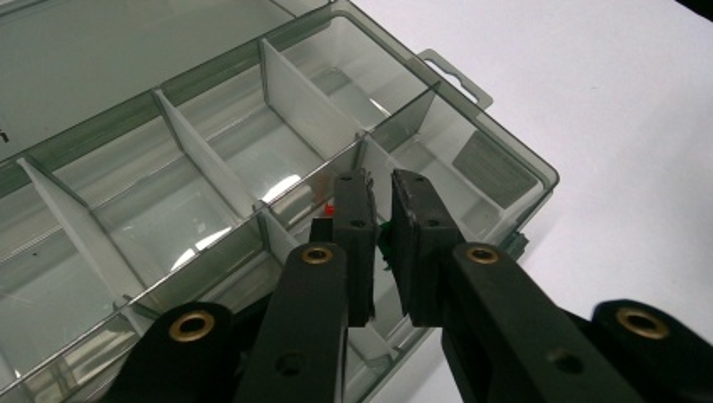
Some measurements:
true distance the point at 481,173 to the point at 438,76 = 50 mm
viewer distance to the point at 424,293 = 67 mm
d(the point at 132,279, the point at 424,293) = 119 mm
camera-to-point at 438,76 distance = 161 mm
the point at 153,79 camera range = 183 mm
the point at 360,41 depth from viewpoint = 179 mm
